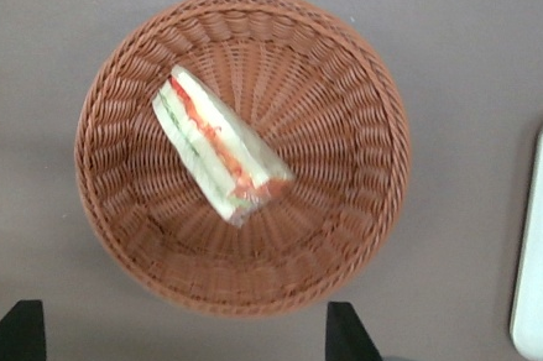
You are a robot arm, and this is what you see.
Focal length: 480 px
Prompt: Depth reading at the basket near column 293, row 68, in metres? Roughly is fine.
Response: 0.45 m.

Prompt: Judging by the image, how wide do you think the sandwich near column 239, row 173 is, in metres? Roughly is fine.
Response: 0.06 m.

